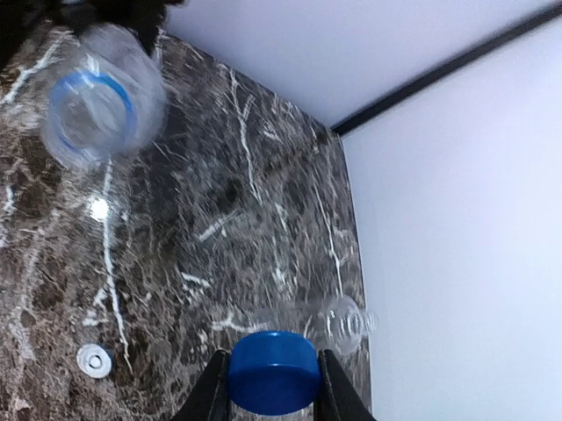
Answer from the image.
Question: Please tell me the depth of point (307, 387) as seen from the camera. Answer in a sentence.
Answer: Point (307, 387) lies at roughly 80 millimetres from the camera.

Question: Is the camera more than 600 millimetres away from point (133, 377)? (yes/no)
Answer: No

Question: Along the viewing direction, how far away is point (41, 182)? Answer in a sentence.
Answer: The distance between the camera and point (41, 182) comes out to 255 millimetres.

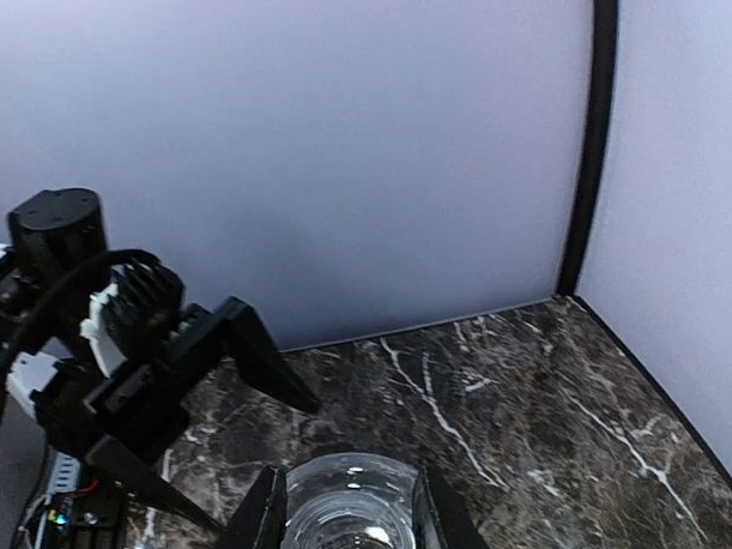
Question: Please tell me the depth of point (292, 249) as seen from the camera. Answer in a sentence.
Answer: Point (292, 249) lies at roughly 552 millimetres from the camera.

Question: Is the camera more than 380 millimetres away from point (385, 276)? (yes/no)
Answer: Yes

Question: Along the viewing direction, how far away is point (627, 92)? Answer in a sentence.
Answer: The distance between the camera and point (627, 92) comes out to 483 millimetres.

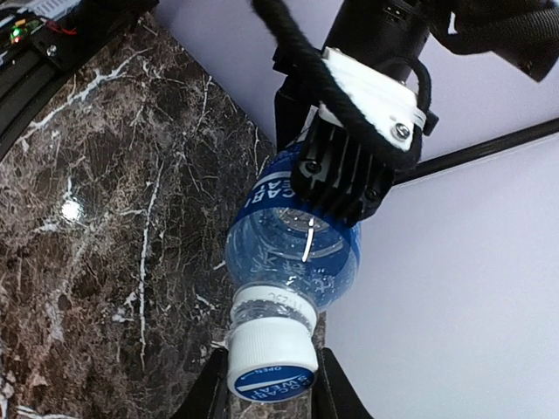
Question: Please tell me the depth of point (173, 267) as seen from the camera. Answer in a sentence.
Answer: Point (173, 267) lies at roughly 376 millimetres from the camera.

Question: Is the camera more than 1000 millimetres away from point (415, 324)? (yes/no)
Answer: No

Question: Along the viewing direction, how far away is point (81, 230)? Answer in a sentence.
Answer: The distance between the camera and point (81, 230) comes out to 281 millimetres.

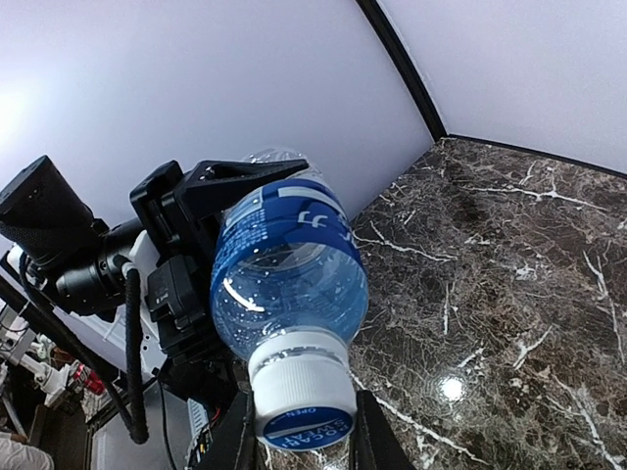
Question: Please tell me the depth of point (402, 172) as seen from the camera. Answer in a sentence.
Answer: Point (402, 172) lies at roughly 811 millimetres from the camera.

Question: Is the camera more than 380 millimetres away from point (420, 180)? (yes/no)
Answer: Yes

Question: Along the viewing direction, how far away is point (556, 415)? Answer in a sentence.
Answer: The distance between the camera and point (556, 415) comes out to 249 millimetres.

